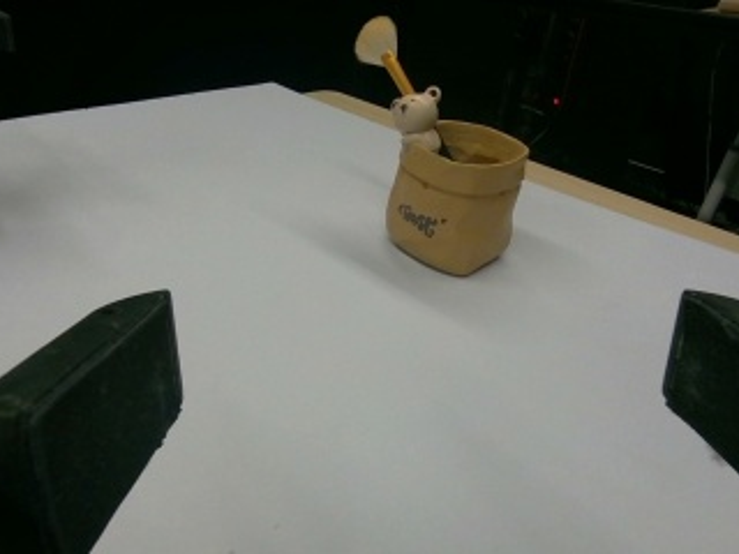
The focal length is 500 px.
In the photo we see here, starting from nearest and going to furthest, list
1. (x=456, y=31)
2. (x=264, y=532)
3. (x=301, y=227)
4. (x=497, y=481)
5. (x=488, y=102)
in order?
(x=264, y=532) → (x=497, y=481) → (x=301, y=227) → (x=456, y=31) → (x=488, y=102)

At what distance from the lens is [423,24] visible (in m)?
1.496

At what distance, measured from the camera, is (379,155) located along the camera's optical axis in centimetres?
49.0

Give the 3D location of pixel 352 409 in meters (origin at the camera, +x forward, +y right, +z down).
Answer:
(0.228, -0.008, 0.060)

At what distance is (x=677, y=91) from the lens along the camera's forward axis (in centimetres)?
162.6

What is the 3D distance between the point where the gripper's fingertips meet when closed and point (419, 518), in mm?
113

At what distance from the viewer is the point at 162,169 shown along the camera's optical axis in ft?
1.423

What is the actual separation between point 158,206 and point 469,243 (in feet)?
0.768

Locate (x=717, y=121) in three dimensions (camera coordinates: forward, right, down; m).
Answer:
(1.551, 1.097, -0.492)

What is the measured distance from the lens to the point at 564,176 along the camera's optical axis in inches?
20.82

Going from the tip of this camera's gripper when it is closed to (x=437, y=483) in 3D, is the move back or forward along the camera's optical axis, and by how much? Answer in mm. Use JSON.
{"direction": "forward", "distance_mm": 87}

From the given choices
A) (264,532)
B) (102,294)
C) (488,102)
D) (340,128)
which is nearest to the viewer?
(264,532)

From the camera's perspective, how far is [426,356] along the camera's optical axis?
0.260 meters

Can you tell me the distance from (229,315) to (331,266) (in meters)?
0.075

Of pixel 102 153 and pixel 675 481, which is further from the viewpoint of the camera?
pixel 102 153

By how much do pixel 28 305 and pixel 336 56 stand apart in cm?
137.2

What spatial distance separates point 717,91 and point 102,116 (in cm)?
172.8

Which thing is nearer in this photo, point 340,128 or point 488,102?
point 340,128

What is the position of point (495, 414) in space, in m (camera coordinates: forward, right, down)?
(0.230, 0.058, 0.063)

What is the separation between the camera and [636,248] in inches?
14.24

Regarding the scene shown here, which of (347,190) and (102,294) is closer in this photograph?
(102,294)

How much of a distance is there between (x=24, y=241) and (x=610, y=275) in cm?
38.8

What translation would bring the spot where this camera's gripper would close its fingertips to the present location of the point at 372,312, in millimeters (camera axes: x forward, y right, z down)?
(176, -9, 14)

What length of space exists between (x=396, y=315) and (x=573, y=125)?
6.201ft

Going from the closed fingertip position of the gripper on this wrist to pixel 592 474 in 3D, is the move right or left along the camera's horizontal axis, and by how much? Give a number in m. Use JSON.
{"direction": "right", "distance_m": 0.082}

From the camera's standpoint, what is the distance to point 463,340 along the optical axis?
0.271 m

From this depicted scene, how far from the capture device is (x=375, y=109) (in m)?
0.684
